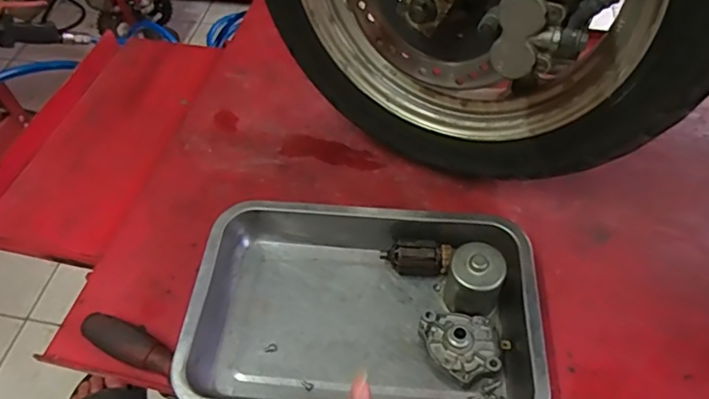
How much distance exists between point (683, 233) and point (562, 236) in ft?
0.420

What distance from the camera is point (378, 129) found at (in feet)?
2.045

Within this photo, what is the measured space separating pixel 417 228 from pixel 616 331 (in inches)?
8.47

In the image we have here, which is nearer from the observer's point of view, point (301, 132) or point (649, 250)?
point (649, 250)

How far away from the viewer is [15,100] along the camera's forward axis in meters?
1.056

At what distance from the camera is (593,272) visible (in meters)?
0.555

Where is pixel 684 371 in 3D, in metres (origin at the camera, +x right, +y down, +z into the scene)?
(0.299, 0.156, 0.494)

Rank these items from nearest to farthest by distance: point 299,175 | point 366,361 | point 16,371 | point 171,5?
1. point 366,361
2. point 299,175
3. point 16,371
4. point 171,5

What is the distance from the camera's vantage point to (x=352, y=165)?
2.122 feet

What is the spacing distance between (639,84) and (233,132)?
1.484 feet

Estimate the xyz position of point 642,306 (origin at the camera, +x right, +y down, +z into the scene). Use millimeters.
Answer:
(282, 104, 535)

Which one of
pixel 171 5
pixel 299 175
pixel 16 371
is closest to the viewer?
pixel 299 175

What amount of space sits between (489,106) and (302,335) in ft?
0.965

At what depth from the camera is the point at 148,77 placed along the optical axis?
2.529ft

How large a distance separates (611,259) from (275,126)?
415 mm

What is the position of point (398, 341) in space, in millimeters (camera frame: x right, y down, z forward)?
(41, 134, 515)

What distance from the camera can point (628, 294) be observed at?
0.542 m

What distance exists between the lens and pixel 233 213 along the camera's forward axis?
21.73 inches

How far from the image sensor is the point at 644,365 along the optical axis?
501 millimetres

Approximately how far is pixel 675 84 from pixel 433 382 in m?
0.317

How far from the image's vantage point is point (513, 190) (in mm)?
617

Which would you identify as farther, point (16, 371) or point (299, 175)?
point (16, 371)

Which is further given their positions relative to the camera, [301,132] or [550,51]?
[301,132]
